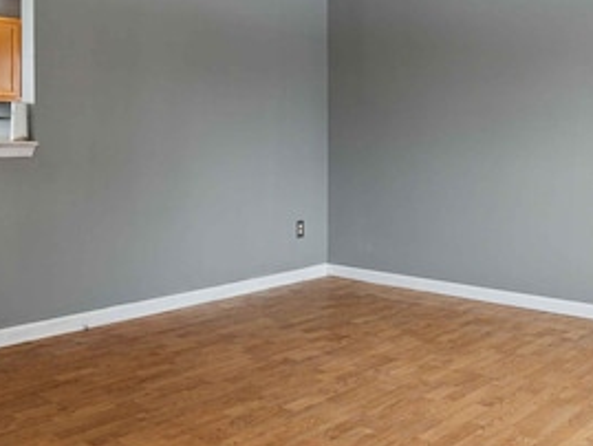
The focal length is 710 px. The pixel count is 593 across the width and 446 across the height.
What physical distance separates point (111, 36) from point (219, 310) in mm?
1845

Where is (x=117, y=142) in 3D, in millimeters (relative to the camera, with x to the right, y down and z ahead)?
(-1074, -480, 4145)

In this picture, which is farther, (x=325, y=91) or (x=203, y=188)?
(x=325, y=91)

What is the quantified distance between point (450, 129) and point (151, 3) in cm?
224

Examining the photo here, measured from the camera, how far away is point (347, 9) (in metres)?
5.45

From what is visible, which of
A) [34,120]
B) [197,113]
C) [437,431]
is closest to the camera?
[437,431]

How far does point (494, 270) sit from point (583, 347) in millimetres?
1019

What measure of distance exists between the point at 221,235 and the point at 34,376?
1877 mm

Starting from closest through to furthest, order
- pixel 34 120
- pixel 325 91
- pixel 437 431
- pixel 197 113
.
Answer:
pixel 437 431
pixel 34 120
pixel 197 113
pixel 325 91

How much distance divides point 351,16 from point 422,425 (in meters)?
3.42

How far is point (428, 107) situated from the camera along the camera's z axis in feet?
16.9

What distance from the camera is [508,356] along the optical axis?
3.87m

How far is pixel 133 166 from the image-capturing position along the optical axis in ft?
14.0

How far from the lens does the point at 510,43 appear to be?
188 inches

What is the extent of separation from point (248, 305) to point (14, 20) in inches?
150

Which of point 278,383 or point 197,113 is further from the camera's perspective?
point 197,113

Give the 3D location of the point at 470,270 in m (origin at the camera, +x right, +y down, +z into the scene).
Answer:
(1.15, 0.30, 5.11)

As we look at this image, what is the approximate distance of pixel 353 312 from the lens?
466cm

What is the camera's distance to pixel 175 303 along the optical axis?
4601 millimetres

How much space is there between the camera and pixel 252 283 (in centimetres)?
515

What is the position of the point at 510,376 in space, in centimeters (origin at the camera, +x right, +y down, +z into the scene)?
(96, 68, 357)

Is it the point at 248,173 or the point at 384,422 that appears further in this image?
the point at 248,173

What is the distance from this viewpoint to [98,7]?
12.8 feet
